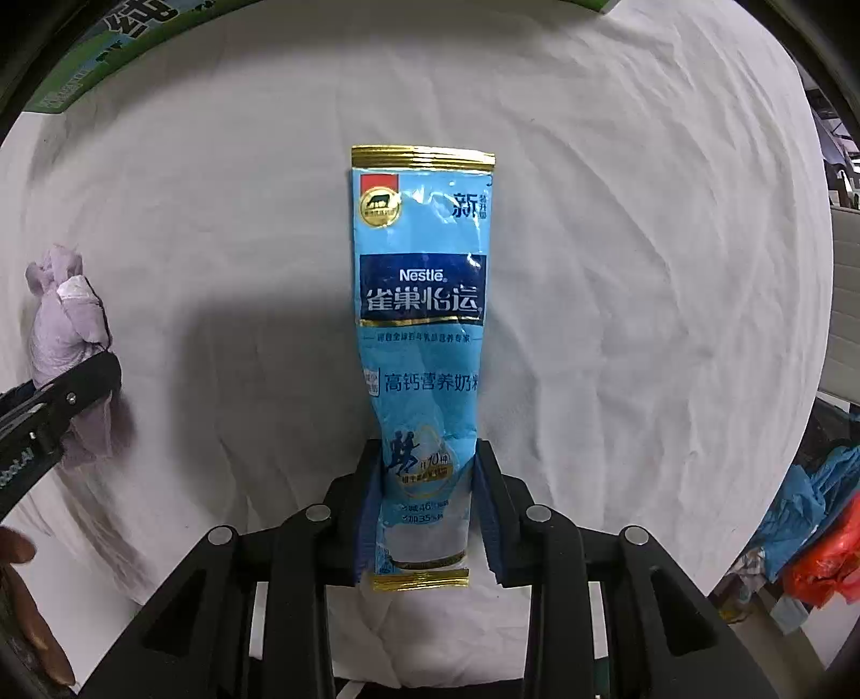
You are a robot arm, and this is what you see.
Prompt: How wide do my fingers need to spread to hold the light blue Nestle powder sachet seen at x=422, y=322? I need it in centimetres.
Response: ~3.2 centimetres

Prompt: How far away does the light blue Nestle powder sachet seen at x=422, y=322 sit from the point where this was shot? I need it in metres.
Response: ~0.085 metres

